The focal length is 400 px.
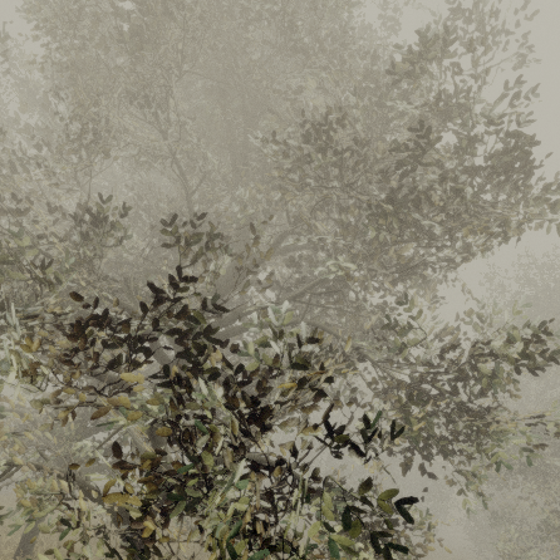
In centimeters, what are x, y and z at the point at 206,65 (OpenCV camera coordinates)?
(-168, -488, 978)

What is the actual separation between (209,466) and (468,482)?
18.2 feet

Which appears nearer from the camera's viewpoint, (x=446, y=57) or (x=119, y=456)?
(x=119, y=456)

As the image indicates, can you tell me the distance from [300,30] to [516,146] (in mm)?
4815

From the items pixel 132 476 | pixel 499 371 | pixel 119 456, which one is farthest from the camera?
pixel 499 371

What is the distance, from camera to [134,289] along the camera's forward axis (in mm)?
8872

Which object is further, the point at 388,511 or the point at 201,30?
the point at 201,30

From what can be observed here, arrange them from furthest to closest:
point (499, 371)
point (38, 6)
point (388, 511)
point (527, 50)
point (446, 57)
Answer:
point (527, 50) > point (38, 6) > point (446, 57) > point (499, 371) > point (388, 511)

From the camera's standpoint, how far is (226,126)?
1088 centimetres

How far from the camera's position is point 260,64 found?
405 inches

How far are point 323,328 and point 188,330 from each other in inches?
179

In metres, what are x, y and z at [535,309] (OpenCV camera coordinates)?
(10.97, 1.34, 16.99)

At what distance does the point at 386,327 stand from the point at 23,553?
1137 centimetres

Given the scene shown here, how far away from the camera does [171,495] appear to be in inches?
126

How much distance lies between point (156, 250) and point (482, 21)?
9129mm

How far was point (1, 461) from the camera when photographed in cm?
631

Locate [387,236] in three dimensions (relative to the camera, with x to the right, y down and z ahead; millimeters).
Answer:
(1769, -675, 6648)

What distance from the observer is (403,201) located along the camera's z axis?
6254mm

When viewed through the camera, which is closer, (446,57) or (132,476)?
(132,476)

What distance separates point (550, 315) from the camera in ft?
58.2

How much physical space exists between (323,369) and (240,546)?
1428mm

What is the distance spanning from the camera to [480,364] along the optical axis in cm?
545

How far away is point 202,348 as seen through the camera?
11.5 ft
